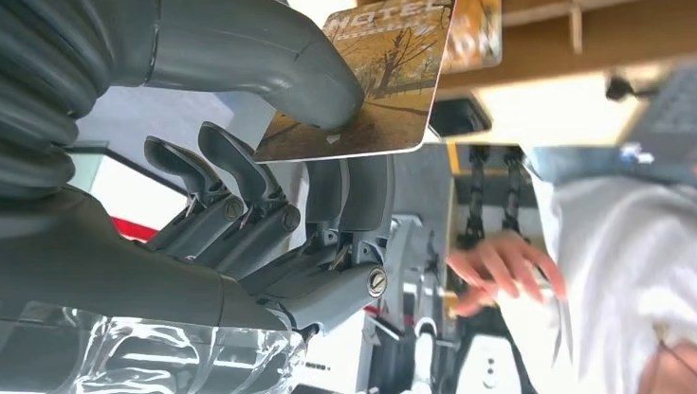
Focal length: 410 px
how about pixel (676, 37), is it farther than 300 mm from the camera
Reply YES or NO.
NO.
At what distance from the camera does pixel (592, 53) appear (mm)? Roughly is fine. Reply in plain English.
I'd estimate 185 mm.
Which is farther away in this picture, pixel (178, 105) or pixel (652, 56)? Reply in plain English.
Pixel (178, 105) lies farther out.
what is distance of pixel (566, 34) to the camera
Report lengths in mm. Roughly is fine. Reply in plain English.
The depth is 191 mm.
From this vantage point, how far off is pixel (575, 72) (mm)? Roughly is fine. Reply in plain English.
Around 186 mm.
Less than 130 mm between the lens and pixel (572, 50)? Reply YES or NO.
NO.
Length of the straight line joining pixel (566, 34) and pixel (592, 53) (mm)? Roughly is fine. Reply in plain English.
I'd say 15 mm.
Quick check: how far is pixel (572, 50) from pixel (676, 37) (mm)? Roughly is fine. Reply in plain English.
Just about 41 mm.
